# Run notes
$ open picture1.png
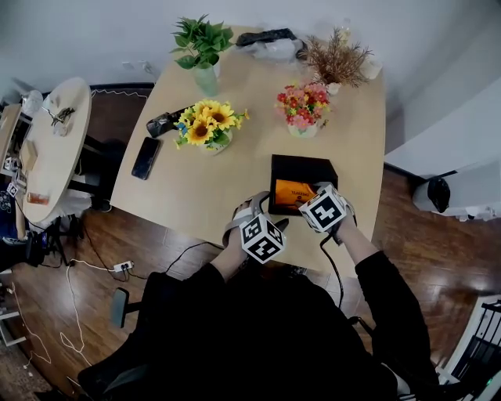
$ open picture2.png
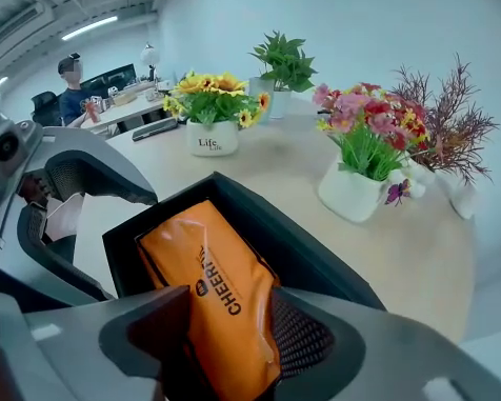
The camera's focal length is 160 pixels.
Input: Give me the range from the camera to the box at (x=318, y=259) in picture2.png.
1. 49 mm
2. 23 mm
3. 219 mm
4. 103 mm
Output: 4
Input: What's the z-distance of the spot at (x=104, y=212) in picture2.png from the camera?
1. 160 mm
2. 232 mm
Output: 2
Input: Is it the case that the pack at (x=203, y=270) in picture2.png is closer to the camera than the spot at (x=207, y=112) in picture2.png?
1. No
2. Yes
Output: 2
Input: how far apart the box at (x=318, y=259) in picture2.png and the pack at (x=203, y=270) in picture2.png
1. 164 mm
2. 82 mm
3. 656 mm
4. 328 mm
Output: 2
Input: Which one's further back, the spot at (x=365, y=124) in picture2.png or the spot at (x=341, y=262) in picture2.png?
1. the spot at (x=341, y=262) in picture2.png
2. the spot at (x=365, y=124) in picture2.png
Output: 1
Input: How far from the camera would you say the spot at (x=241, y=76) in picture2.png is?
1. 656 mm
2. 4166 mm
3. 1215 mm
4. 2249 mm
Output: 3
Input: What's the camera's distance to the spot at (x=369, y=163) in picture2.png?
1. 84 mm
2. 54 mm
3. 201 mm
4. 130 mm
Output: 3
